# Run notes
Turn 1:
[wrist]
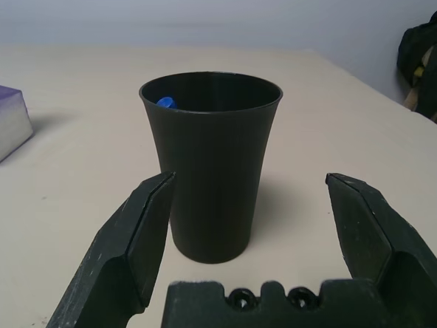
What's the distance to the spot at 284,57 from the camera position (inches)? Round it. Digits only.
34
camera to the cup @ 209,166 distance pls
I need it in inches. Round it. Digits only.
6
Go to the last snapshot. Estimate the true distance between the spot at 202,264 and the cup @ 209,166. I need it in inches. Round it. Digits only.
3
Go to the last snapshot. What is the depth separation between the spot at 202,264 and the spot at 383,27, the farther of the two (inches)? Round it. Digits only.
43
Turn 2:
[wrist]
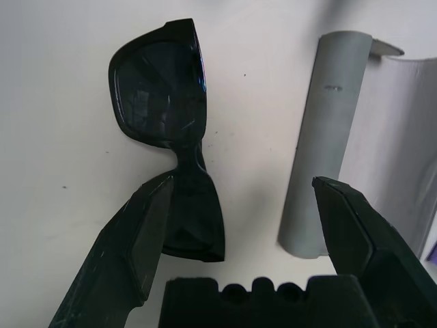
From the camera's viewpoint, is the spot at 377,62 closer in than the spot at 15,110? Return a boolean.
false
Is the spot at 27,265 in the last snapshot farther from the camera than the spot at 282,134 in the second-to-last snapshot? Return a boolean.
false
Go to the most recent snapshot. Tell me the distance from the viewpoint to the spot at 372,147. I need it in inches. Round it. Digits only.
8
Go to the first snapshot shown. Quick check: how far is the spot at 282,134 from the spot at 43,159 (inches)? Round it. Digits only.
11
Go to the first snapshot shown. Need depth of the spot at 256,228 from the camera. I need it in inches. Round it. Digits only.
9
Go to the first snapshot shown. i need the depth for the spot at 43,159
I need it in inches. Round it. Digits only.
13
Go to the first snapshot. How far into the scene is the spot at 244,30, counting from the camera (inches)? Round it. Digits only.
48
